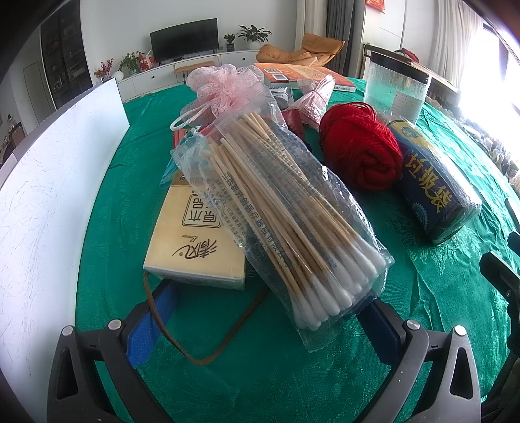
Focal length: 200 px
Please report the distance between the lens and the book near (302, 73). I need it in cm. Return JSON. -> {"estimate_cm": 34.6}
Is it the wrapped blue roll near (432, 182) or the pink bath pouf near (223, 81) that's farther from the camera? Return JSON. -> {"estimate": "pink bath pouf"}
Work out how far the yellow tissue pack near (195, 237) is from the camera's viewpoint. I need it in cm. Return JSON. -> {"estimate_cm": 9.9}
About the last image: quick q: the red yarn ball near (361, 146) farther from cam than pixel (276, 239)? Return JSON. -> {"estimate": true}
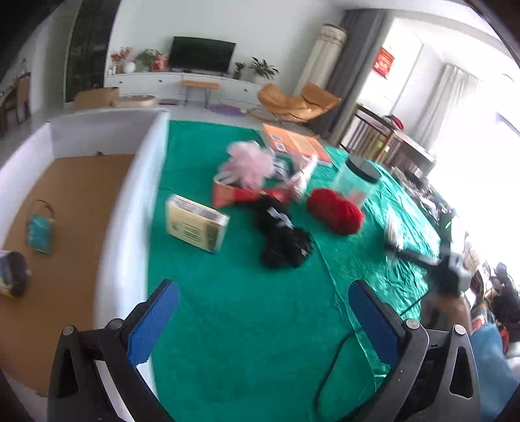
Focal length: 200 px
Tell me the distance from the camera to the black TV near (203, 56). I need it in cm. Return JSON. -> {"estimate_cm": 189.4}
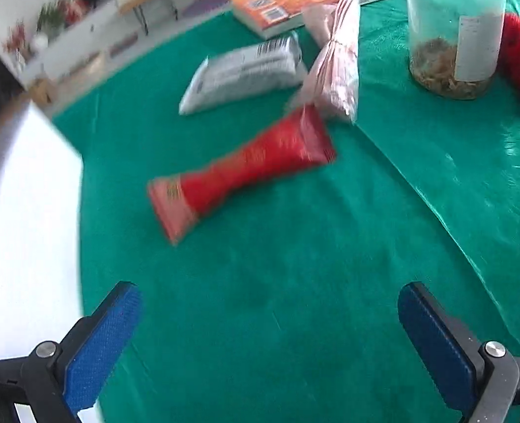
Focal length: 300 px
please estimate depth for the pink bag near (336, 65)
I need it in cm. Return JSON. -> {"estimate_cm": 21.7}
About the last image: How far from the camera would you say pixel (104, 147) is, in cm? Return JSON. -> {"estimate_cm": 31.5}
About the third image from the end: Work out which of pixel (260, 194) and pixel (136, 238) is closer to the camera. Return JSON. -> {"estimate": "pixel (260, 194)"}
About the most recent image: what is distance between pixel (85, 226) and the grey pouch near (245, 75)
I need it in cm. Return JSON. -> {"estimate_cm": 20.8}
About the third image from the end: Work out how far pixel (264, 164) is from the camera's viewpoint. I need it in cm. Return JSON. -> {"estimate_cm": 9.2}
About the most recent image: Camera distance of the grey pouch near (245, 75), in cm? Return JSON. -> {"estimate_cm": 25.9}
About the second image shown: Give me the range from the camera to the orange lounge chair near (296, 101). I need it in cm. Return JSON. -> {"estimate_cm": 175.3}
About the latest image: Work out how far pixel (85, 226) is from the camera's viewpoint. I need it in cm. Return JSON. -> {"estimate_cm": 25.5}
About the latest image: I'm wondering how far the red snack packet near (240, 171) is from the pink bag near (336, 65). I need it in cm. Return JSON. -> {"estimate_cm": 11.8}
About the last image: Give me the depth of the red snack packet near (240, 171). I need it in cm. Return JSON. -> {"estimate_cm": 19.6}
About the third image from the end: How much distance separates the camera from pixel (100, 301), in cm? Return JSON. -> {"estimate_cm": 9.8}
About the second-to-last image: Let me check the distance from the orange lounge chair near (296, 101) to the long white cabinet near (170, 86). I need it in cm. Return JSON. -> {"estimate_cm": 166.0}
